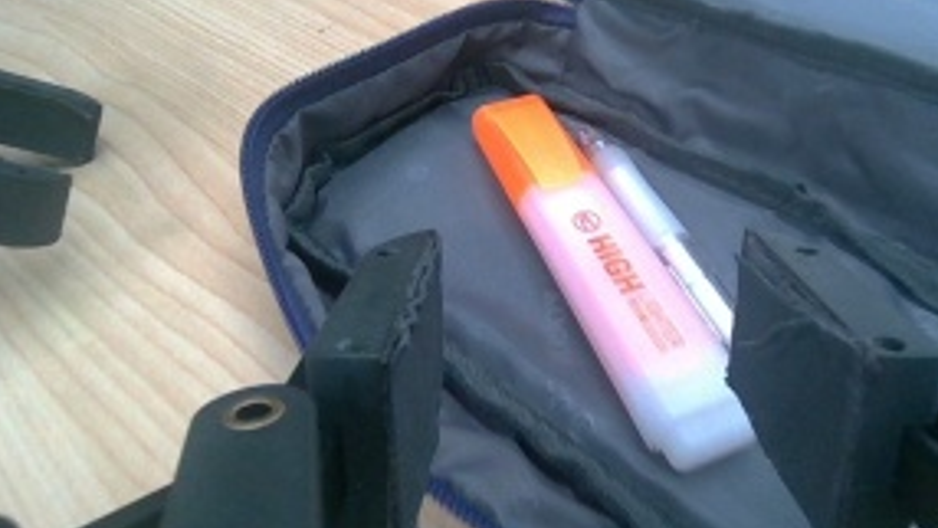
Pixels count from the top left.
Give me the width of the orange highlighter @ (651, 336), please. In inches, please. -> About 0.9 inches.
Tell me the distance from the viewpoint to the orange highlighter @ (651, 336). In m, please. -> 0.158 meters or so.
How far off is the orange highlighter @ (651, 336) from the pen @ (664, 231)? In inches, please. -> approx 1.5 inches
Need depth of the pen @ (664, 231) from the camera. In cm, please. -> The pen @ (664, 231) sits about 18.6 centimeters away.
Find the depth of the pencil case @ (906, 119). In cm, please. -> 17.7 centimeters, roughly.
